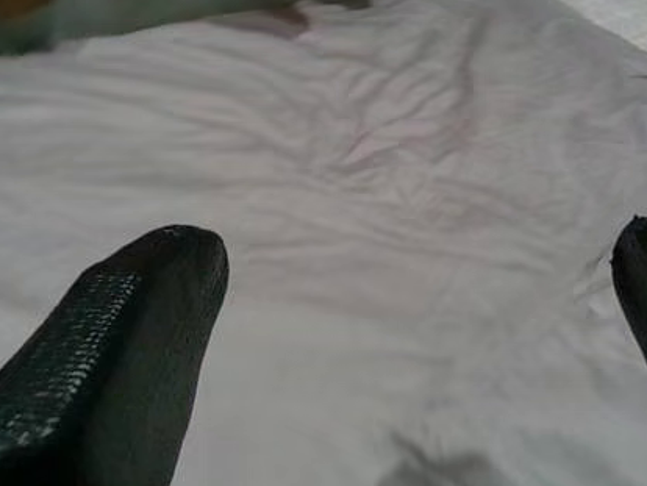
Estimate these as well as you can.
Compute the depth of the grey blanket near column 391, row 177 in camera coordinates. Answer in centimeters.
Its depth is about 62cm.
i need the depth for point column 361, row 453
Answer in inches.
I'd estimate 15in.
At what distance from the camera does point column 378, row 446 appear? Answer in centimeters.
It's 38cm away.
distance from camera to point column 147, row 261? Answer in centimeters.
8cm from the camera.
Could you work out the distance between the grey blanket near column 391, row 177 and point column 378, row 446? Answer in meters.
Just about 0.30m.
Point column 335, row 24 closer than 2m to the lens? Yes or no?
Yes.
